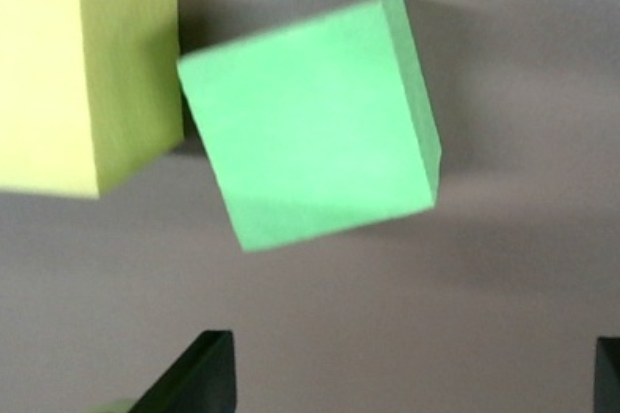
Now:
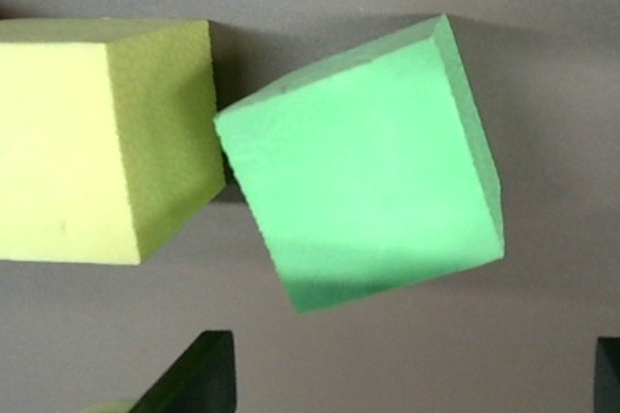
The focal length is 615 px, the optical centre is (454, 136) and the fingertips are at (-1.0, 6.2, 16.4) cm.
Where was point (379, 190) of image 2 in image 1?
[325, 138]
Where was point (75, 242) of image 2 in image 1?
[37, 173]
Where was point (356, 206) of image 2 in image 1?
[303, 151]
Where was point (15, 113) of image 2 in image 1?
out of view
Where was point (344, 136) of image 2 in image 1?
[295, 87]
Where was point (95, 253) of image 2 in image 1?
[56, 185]
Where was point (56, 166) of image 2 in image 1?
[24, 99]
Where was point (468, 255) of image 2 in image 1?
[402, 202]
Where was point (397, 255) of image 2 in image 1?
[337, 198]
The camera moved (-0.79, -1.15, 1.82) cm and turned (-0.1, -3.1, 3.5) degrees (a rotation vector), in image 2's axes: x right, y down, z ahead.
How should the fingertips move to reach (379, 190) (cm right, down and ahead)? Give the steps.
Match in image 1: (325, 138)
Lens distortion: small
Corrected for the turn = (325, 138) rotated by (0.1, 3.1, -3.5) degrees = (360, 144)
Parallax in y = 144 - 190 = -46 px
Pixels from centre = 144 - 136 = 8 px
Depth = (focal length · move down - pixels from centre · move ahead) / parallax = (615 · (-1.15) - 8 · 1.82) / (-46) = (-707.25 - 14.56) / (-46) = -721.81 / (-46) = 15.7 cm
Right of the camera = (x - centre x) · depth / focal length = (379 - 454) · 15.7 / 615 = -1.9 cm
Down from the camera = (y - centre y) · depth / focal length = (190 - 136) · 15.7 / 615 = 1.4 cm
From the fingertips = (right, down, depth) - fingertips = (-1.9, 1.4, 15.7) - (-1.0, 6.2, 16.4) = (-0.9, -4.8, -0.7) cm
Between the fingers? no
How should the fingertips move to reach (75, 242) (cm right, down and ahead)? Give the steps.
Match in image 1: (37, 173)
Lens distortion: small
Corrected for the turn = (37, 173) rotated by (0.1, 3.1, -3.5) degrees = (87, 194)
Parallax in y = 194 - 242 = -48 px
Pixels from centre = 194 - 136 = 58 px
Depth = (focal length · move down - pixels from centre · move ahead) / parallax = (615 · (-1.15) - 58 · 1.82) / (-48) = (-707.25 - 105.56) / (-48) = -812.81 / (-48) = 16.9 cm
Right of the camera = (x - centre x) · depth / focal length = (75 - 454) · 16.9 / 615 = -10.4 cm
Down from the camera = (y - centre y) · depth / focal length = (242 - 136) · 16.9 / 615 = 2.9 cm
From the fingertips = (right, down, depth) - fingertips = (-10.4, 2.9, 16.9) - (-1.0, 6.2, 16.4) = (-9.4, -3.3, 0.5) cm
Between the fingers? no
